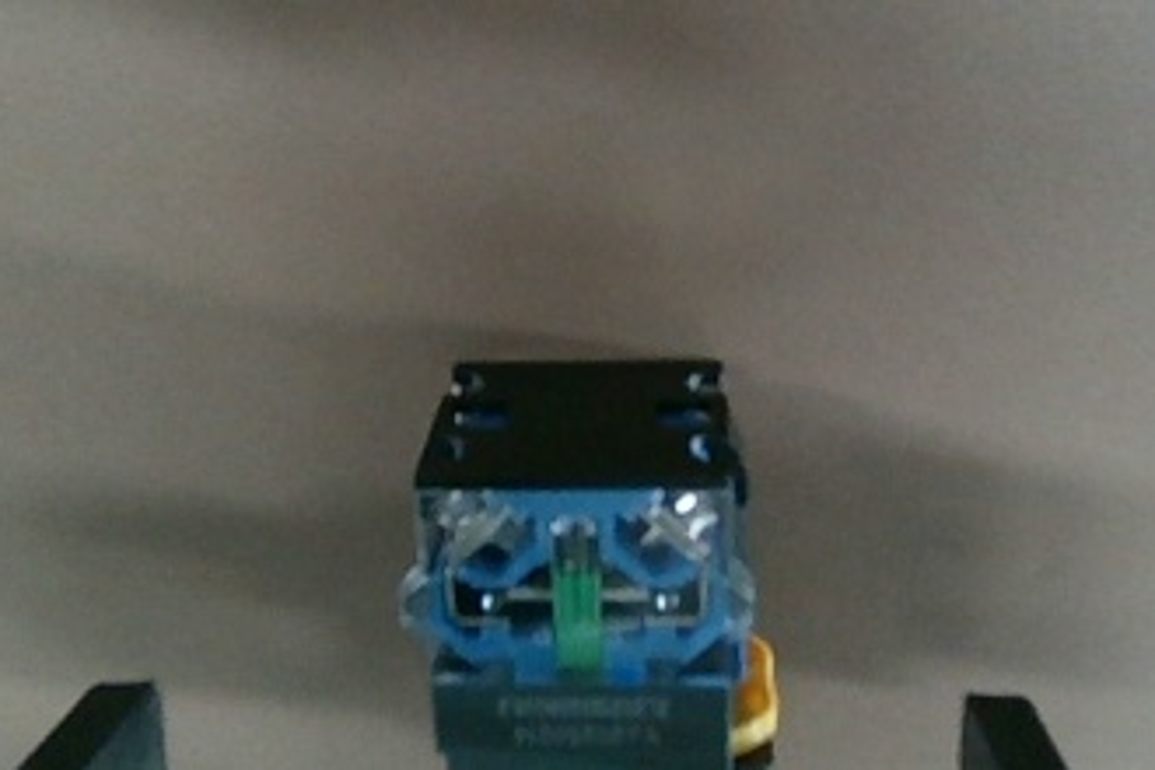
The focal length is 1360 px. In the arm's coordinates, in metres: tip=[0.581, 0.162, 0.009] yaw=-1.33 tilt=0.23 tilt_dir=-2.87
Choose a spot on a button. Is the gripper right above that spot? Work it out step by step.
Button: pixel (582, 610)
Where the gripper would land: (574, 722)
Error right in the image ≈ 0.002 m
Error up in the image ≈ 0.026 m
Image right, in the arm's axes = (cos(yaw), sin(yaw)) = (cos(-1.33), sin(-1.33)) = (0.238, -0.971)
Image up, in the arm's axes = (-sin(yaw), cos(yaw)) = (0.971, 0.238)
Move = error right × image right + error up × image up = 0.002 × (0.238, -0.971) + 0.026 × (0.971, 0.238) = (0.026, 0.004) m
Target = tip + move = (0.581, 0.162) + (0.026, 0.004) = (0.607, 0.166) m
Length of the move = √(0.026² + 0.004²) = 0.026 m
Lined up (within 0.02 m)? 0.026 ≥ 0.02, so no
